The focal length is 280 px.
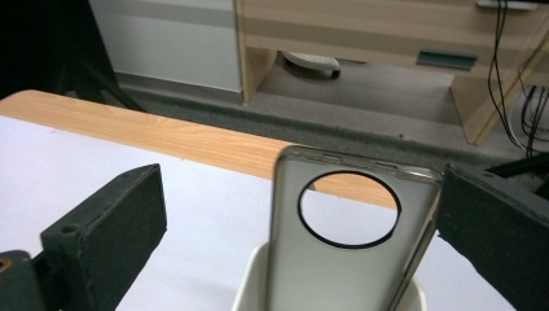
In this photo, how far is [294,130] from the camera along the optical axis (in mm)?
1439

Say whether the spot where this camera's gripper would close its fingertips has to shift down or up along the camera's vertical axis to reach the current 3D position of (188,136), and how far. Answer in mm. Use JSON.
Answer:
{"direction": "up", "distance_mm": 34}

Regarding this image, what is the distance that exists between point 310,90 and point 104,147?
1479 mm

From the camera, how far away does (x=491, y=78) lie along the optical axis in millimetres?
1112

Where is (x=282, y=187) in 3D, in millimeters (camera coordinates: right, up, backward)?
(4, -16, -139)

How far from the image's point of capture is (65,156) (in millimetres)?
366

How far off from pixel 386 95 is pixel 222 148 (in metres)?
1.51

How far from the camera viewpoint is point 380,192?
351 millimetres

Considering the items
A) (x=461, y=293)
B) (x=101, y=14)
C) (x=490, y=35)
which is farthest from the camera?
(x=101, y=14)

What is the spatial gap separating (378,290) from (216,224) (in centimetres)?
17.4

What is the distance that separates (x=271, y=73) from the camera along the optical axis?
1903 mm

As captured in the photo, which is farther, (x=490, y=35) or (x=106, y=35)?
(x=106, y=35)

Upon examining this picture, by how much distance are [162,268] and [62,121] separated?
34.7 centimetres

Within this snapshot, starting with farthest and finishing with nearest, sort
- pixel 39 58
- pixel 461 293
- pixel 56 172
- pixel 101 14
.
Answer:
pixel 101 14 → pixel 39 58 → pixel 56 172 → pixel 461 293

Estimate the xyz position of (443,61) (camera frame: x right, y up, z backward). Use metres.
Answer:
(0.692, 0.382, -1.139)

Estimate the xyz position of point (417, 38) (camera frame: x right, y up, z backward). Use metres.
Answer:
(0.576, 0.468, -1.120)

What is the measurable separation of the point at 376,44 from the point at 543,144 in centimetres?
93.8

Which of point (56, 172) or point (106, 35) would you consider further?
point (106, 35)

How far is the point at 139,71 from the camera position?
164.4 cm

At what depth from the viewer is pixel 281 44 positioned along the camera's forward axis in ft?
4.37

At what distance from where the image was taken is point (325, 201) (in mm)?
314

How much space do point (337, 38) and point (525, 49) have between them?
2.245ft

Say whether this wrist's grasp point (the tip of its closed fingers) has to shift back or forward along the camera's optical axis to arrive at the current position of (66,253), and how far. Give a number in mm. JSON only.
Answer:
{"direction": "back", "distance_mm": 58}

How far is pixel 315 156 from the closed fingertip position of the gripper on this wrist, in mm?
22

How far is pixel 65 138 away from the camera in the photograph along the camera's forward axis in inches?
15.52

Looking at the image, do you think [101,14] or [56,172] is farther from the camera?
[101,14]

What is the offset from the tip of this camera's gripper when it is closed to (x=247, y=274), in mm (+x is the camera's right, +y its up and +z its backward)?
(-23, -60, -46)
